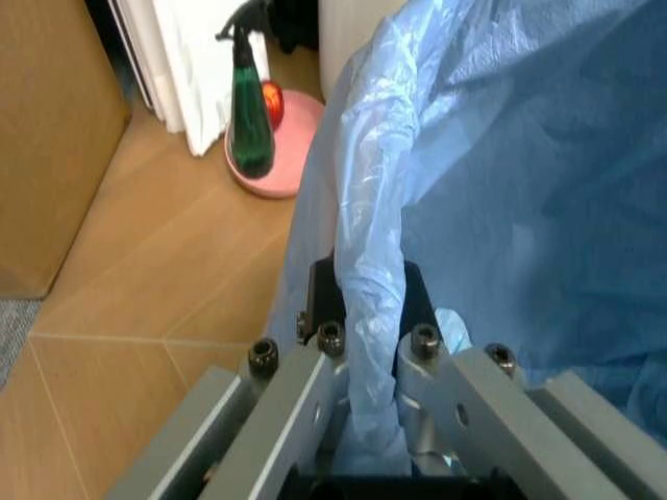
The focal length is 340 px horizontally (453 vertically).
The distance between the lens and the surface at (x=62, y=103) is 51.2 centimetres.
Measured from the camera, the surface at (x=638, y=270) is 19.4 centimetres away.
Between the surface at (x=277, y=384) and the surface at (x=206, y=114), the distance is 61.1 centimetres.
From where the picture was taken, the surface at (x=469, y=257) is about 23.5 centimetres away.
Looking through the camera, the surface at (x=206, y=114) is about 61.0 centimetres away.
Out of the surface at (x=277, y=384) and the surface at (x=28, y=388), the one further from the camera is the surface at (x=28, y=388).
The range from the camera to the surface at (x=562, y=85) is 16.8 centimetres.
